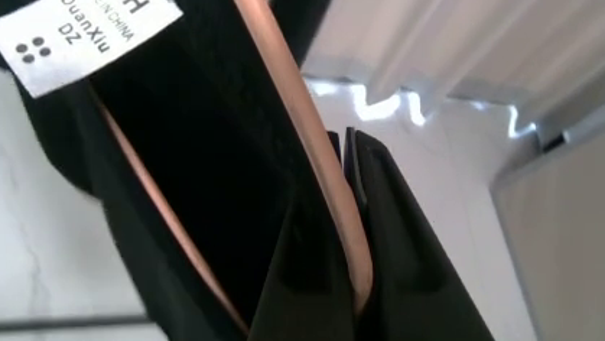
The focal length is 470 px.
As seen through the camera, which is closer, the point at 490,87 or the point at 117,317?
the point at 117,317

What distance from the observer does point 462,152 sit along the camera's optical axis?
57.42 inches

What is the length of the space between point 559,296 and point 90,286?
3.718 feet

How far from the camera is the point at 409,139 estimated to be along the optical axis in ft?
4.656

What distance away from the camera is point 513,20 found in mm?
1188

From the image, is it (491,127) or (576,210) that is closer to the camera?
(576,210)

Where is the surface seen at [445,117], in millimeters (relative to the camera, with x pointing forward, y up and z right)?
(1483, 168, 451)

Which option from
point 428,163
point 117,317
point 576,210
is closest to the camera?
point 117,317

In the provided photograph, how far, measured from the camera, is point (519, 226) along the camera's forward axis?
1345mm

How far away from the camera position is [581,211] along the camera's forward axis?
3.833ft

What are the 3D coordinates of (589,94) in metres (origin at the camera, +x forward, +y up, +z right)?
(1.365, 0.223, 0.842)

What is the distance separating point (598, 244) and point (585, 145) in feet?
0.810

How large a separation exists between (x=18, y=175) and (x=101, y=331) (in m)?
0.403

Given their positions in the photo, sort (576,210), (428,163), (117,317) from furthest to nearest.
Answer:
(428,163)
(576,210)
(117,317)

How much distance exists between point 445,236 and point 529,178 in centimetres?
28.9

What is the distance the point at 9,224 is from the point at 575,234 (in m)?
1.327

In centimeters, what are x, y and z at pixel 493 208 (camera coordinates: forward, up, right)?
(141.9, -11.4, 57.3)

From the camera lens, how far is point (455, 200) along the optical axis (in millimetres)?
1387

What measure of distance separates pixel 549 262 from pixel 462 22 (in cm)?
67.0

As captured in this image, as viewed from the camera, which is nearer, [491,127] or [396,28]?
[396,28]

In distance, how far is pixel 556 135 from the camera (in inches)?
57.34

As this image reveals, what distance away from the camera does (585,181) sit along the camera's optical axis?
3.814 ft

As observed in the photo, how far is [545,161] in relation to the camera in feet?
4.237
